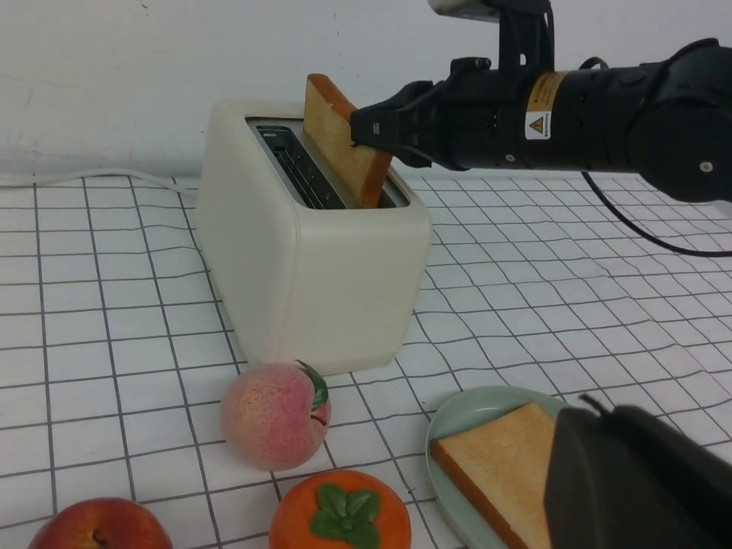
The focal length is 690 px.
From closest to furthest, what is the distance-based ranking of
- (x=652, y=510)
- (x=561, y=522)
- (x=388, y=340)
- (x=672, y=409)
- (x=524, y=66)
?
1. (x=652, y=510)
2. (x=561, y=522)
3. (x=524, y=66)
4. (x=388, y=340)
5. (x=672, y=409)

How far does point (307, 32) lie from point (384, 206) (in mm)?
320

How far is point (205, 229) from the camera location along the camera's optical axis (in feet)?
1.998

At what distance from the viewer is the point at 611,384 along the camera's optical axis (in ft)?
2.177

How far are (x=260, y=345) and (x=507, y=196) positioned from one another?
54.4 centimetres

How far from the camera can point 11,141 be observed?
698 millimetres

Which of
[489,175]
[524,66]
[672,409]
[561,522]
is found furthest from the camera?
[489,175]

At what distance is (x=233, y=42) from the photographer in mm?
721

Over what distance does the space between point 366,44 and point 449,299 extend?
0.998ft

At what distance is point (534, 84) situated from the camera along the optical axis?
1.309 feet

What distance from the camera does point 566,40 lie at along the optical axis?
2.895 ft

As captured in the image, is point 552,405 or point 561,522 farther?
point 552,405

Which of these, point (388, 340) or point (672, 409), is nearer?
point (388, 340)

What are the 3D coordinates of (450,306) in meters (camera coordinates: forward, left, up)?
(0.704, -0.085, -0.032)

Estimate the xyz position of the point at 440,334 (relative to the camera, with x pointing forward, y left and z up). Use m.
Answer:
(0.663, -0.071, -0.058)

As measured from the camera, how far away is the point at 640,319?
2.524 feet

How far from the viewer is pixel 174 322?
592 mm

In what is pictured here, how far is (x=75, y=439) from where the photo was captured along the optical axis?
47.5cm

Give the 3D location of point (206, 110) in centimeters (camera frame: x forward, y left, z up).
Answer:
(75.8, 17.7, 18.1)

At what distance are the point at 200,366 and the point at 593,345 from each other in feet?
1.295

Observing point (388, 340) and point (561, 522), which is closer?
point (561, 522)

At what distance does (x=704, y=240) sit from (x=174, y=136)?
70.9 centimetres

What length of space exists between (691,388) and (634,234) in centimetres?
30.3
